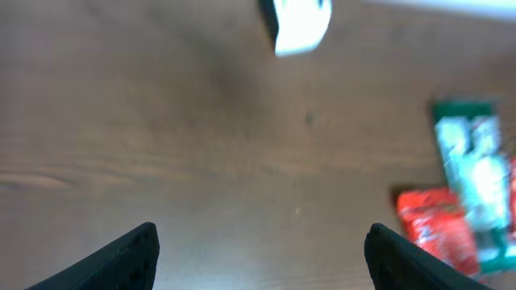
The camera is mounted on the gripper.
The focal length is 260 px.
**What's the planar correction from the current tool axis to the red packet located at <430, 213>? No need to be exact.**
0.26 m right / 0.19 m down

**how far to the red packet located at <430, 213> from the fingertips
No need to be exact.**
0.40 m

